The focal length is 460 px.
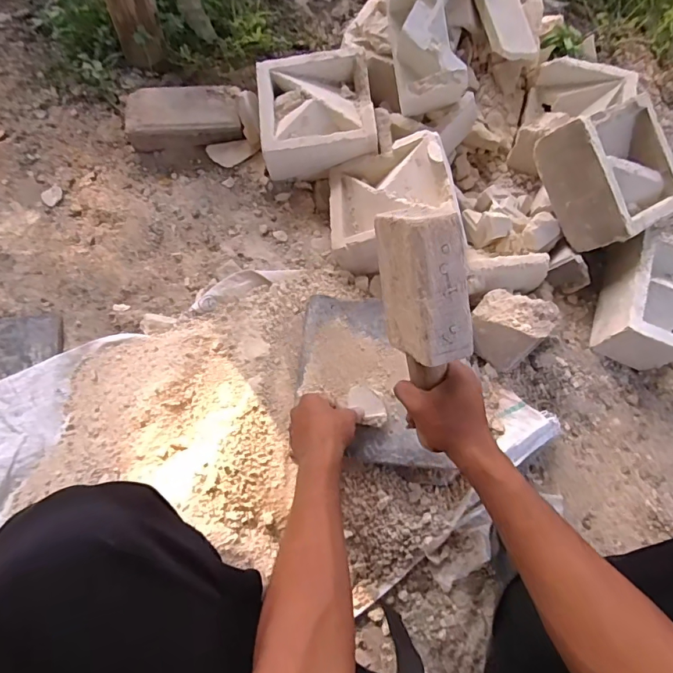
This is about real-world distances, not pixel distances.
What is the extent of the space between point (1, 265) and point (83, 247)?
0.452 feet

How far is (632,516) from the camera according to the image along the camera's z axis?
66.6 cm

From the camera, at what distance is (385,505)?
24.41 inches

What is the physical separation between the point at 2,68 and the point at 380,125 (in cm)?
82.0

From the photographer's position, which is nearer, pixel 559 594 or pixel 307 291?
pixel 559 594

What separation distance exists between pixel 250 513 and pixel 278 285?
349 mm

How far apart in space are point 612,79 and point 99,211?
988mm

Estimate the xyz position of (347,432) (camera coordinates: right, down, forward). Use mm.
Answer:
(12, 111, 530)

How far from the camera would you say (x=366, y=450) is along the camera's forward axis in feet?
2.026

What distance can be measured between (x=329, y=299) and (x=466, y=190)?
39.5cm

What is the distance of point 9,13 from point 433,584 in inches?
56.42

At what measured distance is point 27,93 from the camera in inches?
37.07

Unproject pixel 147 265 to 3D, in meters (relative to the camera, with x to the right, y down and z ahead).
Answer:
(-0.328, -0.123, 0.791)

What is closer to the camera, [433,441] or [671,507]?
[433,441]

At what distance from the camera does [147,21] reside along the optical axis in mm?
869

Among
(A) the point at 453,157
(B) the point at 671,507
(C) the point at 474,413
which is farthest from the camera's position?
(A) the point at 453,157

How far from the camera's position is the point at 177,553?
323mm

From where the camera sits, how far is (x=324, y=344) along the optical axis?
0.679 m

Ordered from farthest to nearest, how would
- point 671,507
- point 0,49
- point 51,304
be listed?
point 0,49 → point 51,304 → point 671,507

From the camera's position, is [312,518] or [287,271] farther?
[287,271]

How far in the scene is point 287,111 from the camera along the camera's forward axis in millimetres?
826

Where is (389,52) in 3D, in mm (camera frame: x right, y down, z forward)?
(97, -526, 847)

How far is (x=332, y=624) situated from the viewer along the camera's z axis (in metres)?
0.317
